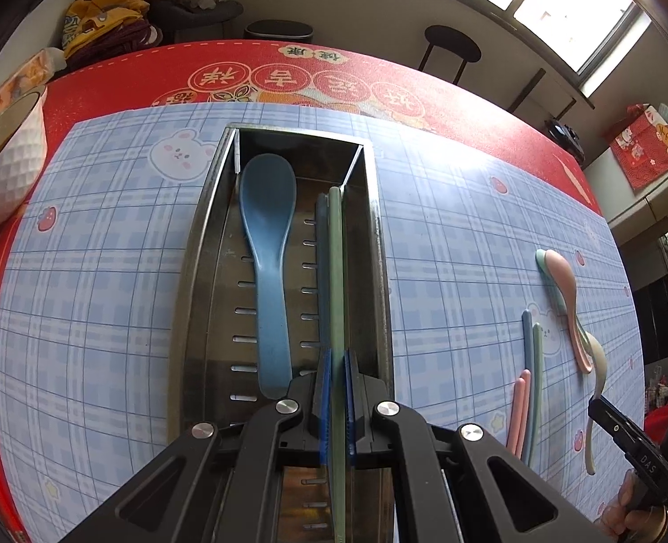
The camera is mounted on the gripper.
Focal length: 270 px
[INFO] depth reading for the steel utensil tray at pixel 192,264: 10.9 cm.
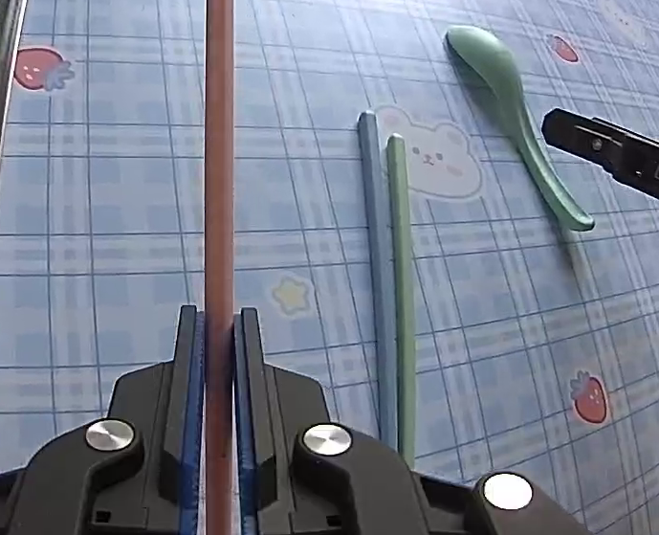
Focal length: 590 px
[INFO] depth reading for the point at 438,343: 25.0 cm.
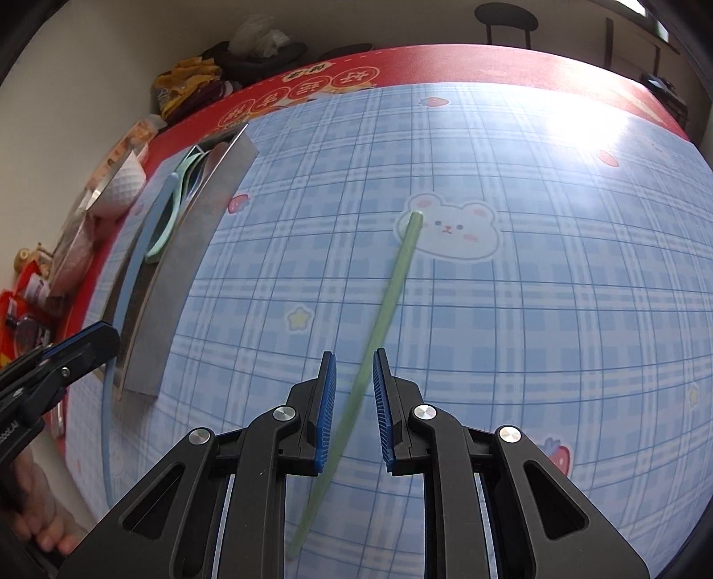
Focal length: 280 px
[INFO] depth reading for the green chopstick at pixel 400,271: 15.3 cm.
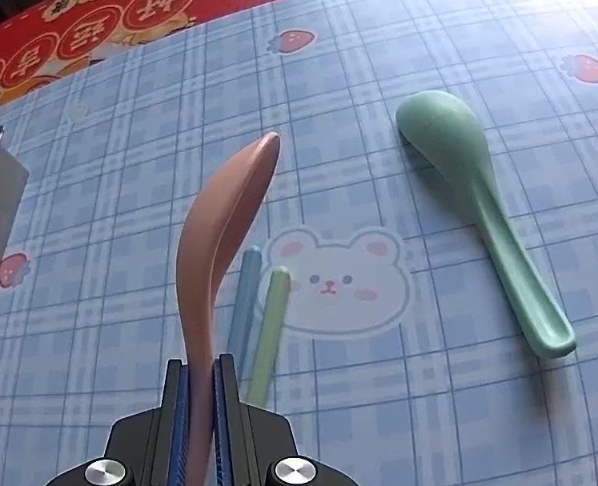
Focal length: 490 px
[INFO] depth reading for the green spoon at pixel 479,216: 19.4 cm.
